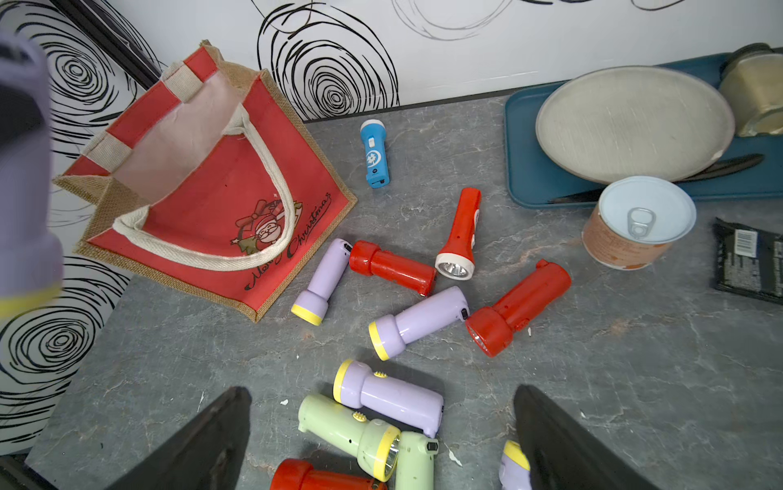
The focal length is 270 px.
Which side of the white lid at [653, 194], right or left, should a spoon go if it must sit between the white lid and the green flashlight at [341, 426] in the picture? left
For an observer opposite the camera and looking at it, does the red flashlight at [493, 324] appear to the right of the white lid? yes
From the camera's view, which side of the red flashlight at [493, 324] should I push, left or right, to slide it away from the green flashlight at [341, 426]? left
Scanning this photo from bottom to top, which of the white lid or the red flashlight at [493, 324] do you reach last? the white lid
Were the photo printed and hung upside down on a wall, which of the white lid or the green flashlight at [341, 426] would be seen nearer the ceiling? the green flashlight
